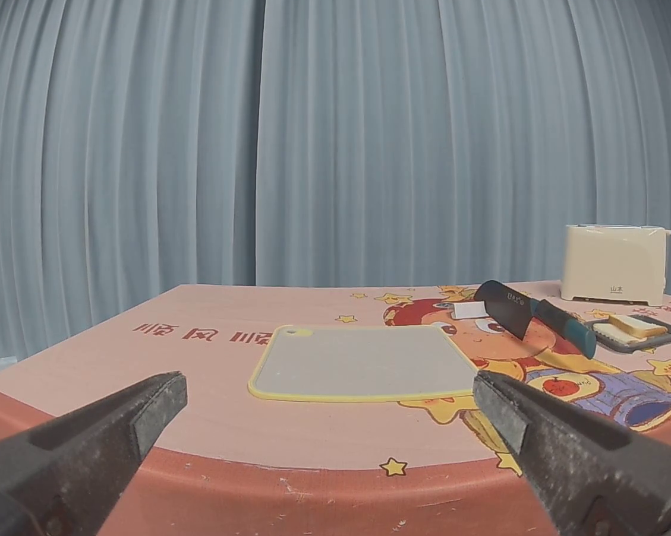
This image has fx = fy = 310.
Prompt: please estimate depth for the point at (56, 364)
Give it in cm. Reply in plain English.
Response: The estimated depth of the point at (56, 364) from the camera is 29.9 centimetres.

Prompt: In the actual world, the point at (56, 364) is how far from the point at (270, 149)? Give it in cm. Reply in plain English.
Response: Measured point to point, the point at (56, 364) and the point at (270, 149) are 106.0 centimetres apart.

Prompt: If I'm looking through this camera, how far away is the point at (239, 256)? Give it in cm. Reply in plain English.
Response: The range from the camera to the point at (239, 256) is 122.9 centimetres.

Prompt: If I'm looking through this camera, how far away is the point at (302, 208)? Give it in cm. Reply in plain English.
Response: The point at (302, 208) appears at a camera distance of 122.3 centimetres.

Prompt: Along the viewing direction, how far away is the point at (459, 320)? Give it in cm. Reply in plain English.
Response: From where the picture was taken, the point at (459, 320) is about 52.2 centimetres away.

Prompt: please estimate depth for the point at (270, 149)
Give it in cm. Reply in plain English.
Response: The photo places the point at (270, 149) at a depth of 116.4 centimetres.

